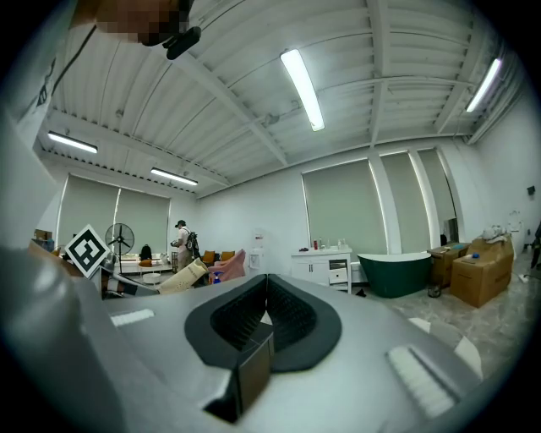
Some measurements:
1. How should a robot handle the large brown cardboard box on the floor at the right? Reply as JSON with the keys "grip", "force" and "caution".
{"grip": "support it from opposite sides or from underneath, with two arms if possible", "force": "moderate, so the cardboard isn't crushed", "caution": "check its weight and clear anything resting on top before lifting"}
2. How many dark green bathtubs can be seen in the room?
There is one dark green bathtub.
3. Depth-wise, the tube at column 180, row 276 or the spot at column 197, row 212: which comes first?
The tube at column 180, row 276.
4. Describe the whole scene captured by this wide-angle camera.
A gripper with black, ridged fingers fills the foreground of a bright room with white walls, tall windows with blinds down and long ceiling lights. A person stands towards the back left near a large fan, while a white cabinet, a green bathtub and cardboard boxes are on the right. A black and white square marker is visible at the left.
